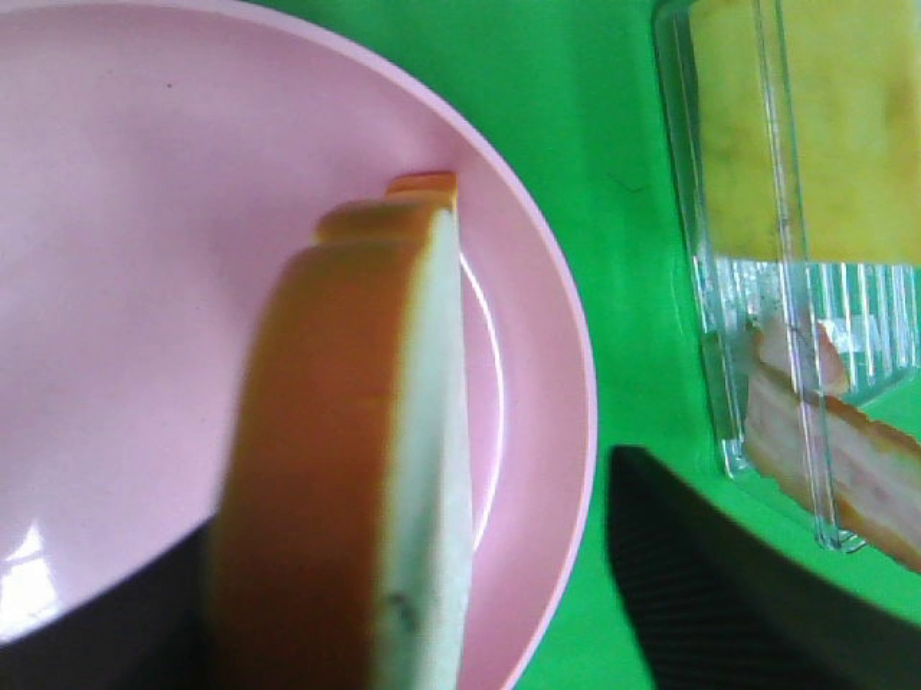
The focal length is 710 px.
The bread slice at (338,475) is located 0.060 m from the end effector's fingertips.
